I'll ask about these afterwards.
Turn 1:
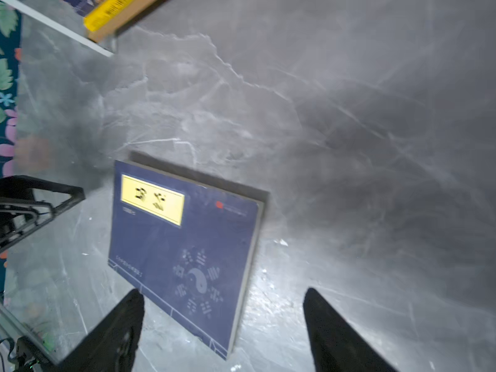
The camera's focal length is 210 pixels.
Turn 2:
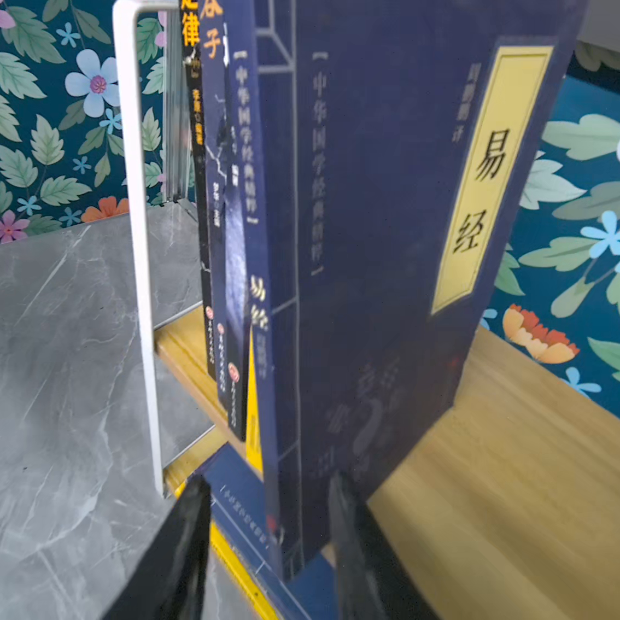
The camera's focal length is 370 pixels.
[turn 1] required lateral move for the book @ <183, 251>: Left.
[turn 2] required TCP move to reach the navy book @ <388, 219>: Right: 3.9cm, then up: 5.3cm, then forward: 4.6cm.
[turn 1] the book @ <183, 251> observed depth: 20.9cm.
